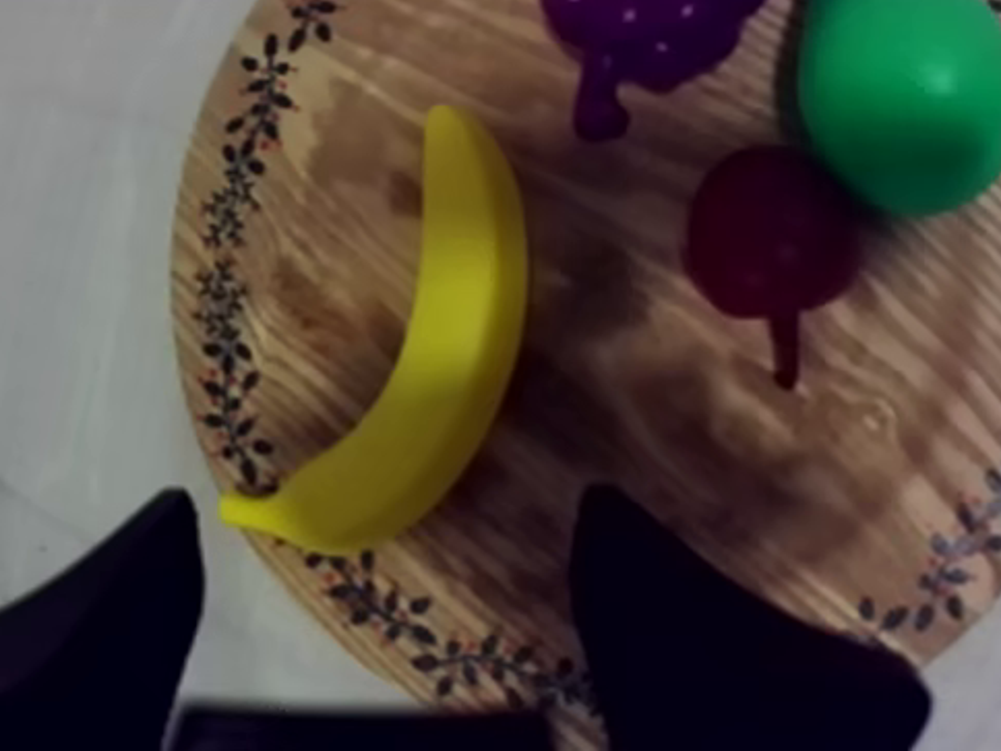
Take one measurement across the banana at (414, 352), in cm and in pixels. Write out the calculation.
True size ~ 12.8 cm
Endpoints: (308, 550), (512, 171)
Size in pixels = sqrt((512 - 308)**2 + (550 - 171)**2) = 430 px
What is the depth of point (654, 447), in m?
0.23
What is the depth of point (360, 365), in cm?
26.2
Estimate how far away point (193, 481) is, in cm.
28.6
